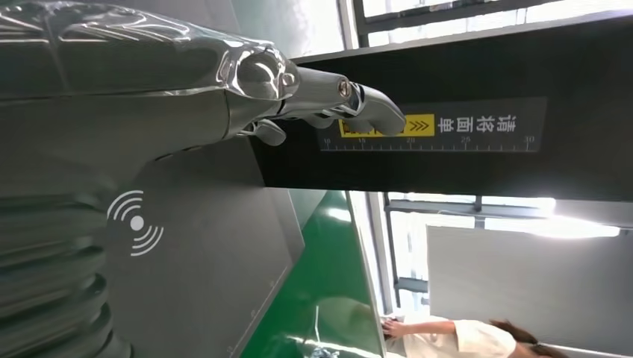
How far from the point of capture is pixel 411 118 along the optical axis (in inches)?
8.25
